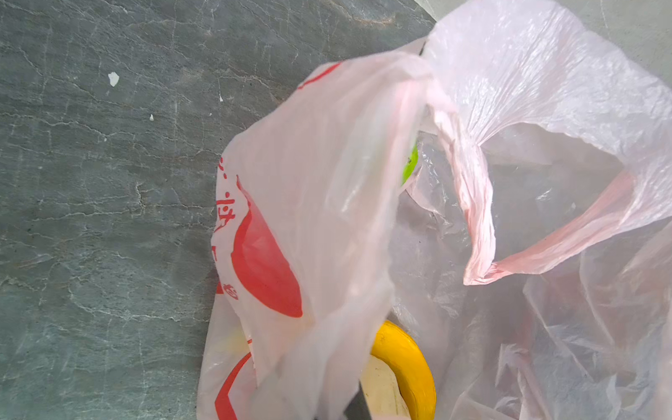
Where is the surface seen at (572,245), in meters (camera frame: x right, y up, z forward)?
(0.133, -0.019, 0.158)

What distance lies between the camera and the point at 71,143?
0.182 m

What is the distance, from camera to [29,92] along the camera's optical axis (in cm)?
17.9

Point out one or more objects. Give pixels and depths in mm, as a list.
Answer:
- yellow banana (408, 366): 220 mm

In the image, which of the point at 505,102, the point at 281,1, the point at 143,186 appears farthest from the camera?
the point at 281,1

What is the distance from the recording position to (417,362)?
8.81 inches

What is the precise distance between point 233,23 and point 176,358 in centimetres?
26.3

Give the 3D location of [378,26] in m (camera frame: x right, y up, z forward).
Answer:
(0.053, 0.215, 0.360)

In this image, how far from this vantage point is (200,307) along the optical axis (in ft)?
0.629

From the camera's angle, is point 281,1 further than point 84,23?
Yes

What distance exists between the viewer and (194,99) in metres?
0.226

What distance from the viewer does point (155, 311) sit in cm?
18.0

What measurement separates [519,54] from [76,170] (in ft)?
0.847

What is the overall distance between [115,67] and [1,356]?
18.1cm

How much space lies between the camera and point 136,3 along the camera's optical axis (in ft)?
0.737

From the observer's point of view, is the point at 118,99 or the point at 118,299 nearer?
the point at 118,299

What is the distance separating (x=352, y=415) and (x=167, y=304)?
0.167m

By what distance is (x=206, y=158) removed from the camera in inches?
8.61
